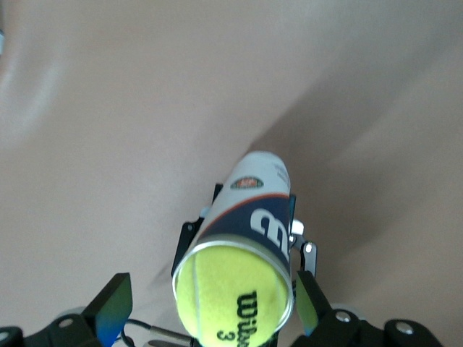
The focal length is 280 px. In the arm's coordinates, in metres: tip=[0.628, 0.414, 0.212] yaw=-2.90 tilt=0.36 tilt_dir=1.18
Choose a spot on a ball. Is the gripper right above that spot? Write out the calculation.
Ball: at (235, 299)
Spot straight below the gripper: (214, 276)
Error right in the image ≈ 0.015 m
Error up in the image ≈ -0.003 m
Image right, in the arm's axes = (cos(yaw), sin(yaw)) = (cos(-2.90), sin(-2.90)) = (-0.971, -0.239)
Image up, in the arm's axes = (-sin(yaw), cos(yaw)) = (0.239, -0.971)
Move = error right * image right + error up * image up = 0.015 * (-0.971, -0.239) + (-0.003) * (0.239, -0.971) = (-0.015, -0.001) m
Target = tip + move = (0.628, 0.414) + (-0.015, -0.001) = (0.613, 0.413) m
Length of the move = sqrt((-0.015)^2 + (-0.001)^2) = 0.015 m
Lined up (within 0.02 m)? 0.015 < 0.02, so yes
